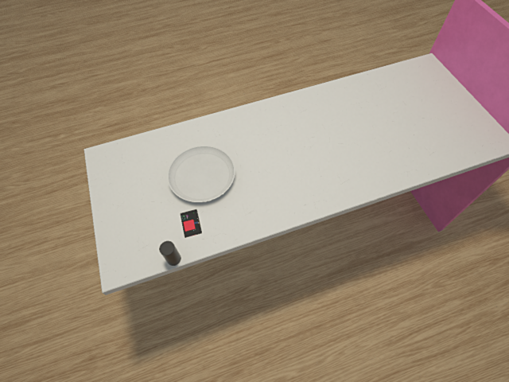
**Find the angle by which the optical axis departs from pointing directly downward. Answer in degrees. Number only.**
31

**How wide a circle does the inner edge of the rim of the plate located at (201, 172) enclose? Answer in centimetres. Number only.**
21.2

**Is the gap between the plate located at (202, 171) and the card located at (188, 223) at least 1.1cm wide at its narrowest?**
Yes

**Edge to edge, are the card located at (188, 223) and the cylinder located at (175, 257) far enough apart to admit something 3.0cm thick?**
Yes

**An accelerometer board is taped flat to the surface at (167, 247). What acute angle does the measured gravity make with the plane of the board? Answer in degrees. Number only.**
90

